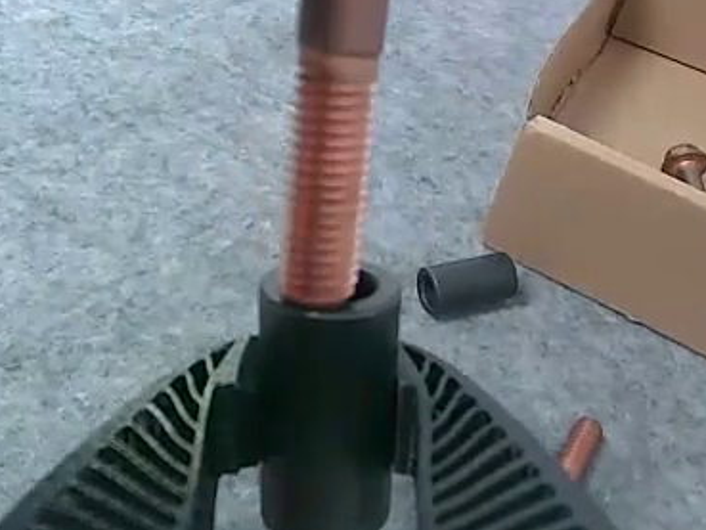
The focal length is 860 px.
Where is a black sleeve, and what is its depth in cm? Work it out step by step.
Position in the image: (328, 419)
Edge pixels: (236, 403), (396, 412)
Span in pixels = √((396 − 236)² + (412 − 403)²) = 160 px
True span ≈ 2.2 cm
Depth = focal length × true span ÷ span in pixels = 860 × 2.2 ÷ 160 = 11.8 cm
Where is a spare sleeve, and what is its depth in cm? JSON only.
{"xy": [467, 284], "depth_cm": 31.9}
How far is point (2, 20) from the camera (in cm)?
39.3
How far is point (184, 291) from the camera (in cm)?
31.2
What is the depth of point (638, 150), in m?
0.406
